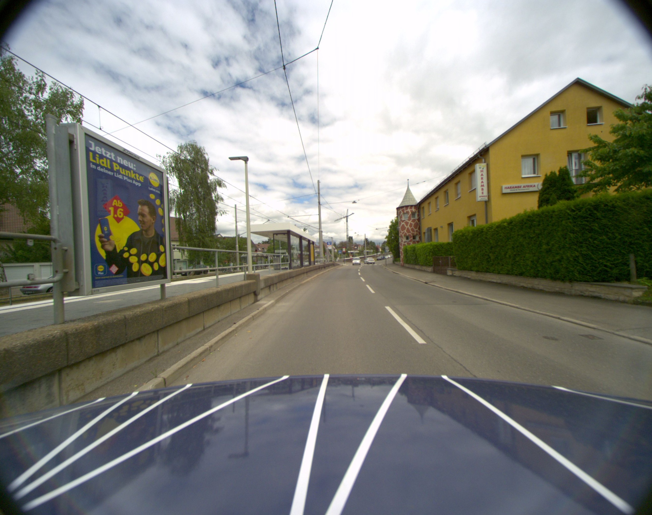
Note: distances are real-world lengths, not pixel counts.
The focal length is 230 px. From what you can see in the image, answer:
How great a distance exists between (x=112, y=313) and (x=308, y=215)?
1078 inches

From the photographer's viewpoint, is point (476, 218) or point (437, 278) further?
point (476, 218)

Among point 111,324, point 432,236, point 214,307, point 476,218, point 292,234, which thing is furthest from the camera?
point 432,236

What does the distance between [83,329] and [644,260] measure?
11773mm

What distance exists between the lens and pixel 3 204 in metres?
13.0

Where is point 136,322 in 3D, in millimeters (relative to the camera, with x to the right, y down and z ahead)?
(-2569, 840, 3091)

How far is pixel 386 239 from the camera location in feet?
151

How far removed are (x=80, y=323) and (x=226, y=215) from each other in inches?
1001

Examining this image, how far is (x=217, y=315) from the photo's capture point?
5.09m

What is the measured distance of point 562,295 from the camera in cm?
764

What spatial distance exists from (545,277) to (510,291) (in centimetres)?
144

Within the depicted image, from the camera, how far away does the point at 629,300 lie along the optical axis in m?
5.88

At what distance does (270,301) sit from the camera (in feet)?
27.4

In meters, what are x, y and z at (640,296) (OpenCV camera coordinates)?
(7.95, 0.93, 5.81)

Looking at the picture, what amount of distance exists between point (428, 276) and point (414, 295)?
8.52 metres

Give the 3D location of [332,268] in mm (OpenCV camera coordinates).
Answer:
(768, 1184, 30876)

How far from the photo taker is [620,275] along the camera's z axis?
6.35m

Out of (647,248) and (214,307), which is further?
(647,248)

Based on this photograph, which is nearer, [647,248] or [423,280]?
[647,248]

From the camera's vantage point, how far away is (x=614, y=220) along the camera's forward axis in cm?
631

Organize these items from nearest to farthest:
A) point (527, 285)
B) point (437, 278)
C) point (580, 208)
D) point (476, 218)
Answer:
point (580, 208) < point (527, 285) < point (437, 278) < point (476, 218)

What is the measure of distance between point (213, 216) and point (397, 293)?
22486 millimetres

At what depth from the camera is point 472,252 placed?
41.1ft
